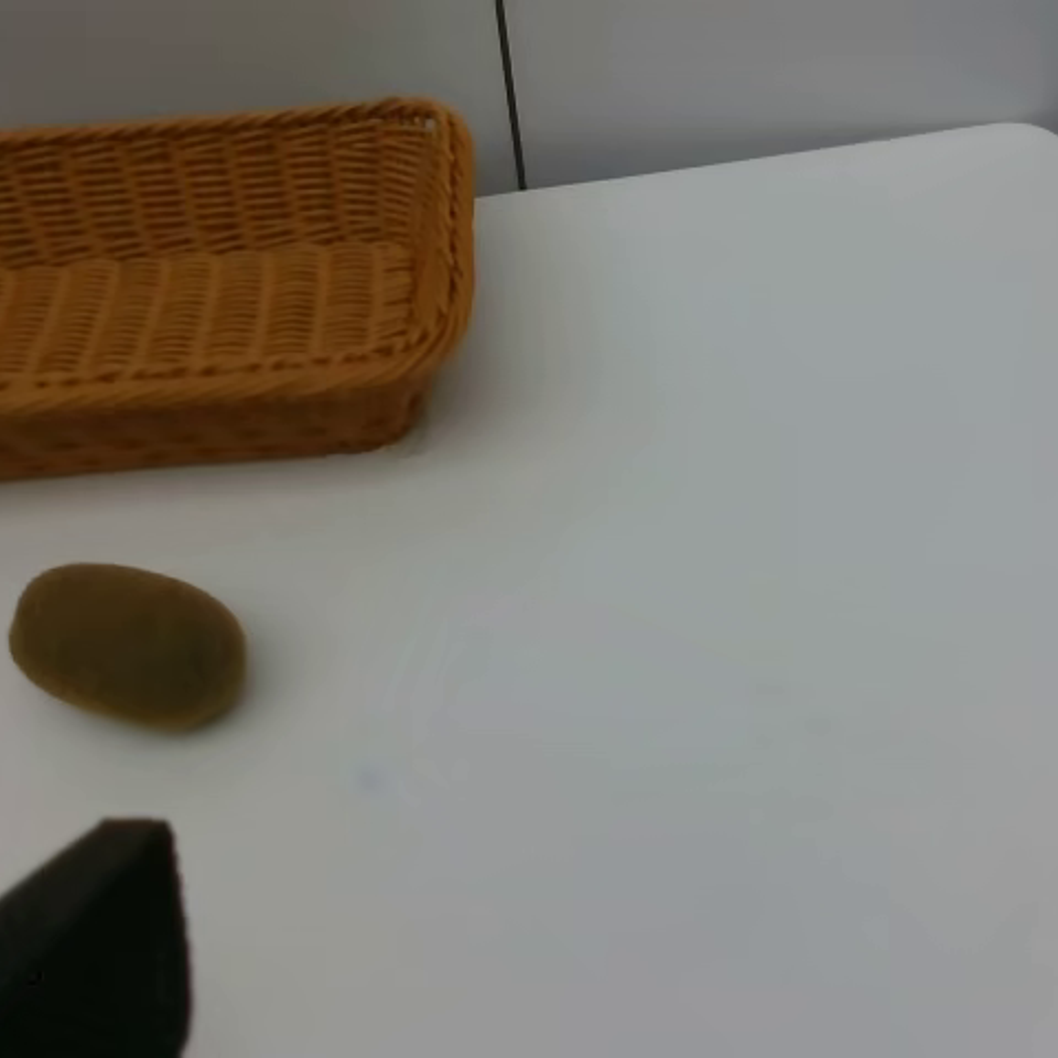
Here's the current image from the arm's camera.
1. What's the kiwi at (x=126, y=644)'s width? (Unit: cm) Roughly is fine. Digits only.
5
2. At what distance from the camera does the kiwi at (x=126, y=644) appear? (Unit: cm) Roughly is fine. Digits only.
43
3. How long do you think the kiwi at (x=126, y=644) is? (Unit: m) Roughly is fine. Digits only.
0.08
